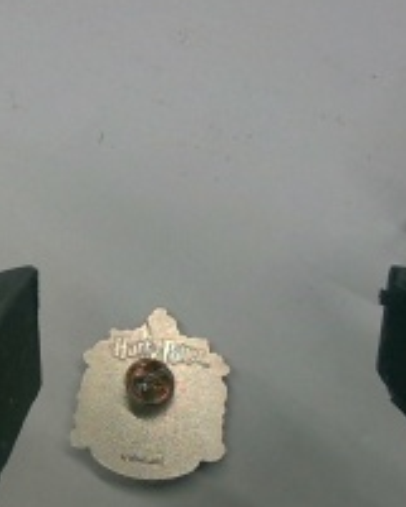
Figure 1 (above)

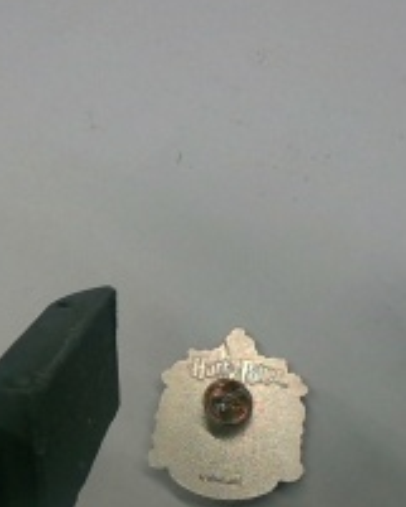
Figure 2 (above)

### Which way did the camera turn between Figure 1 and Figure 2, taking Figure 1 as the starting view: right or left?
Left

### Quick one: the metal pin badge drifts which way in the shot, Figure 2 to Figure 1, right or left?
Left

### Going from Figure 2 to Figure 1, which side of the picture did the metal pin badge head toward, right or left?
Left

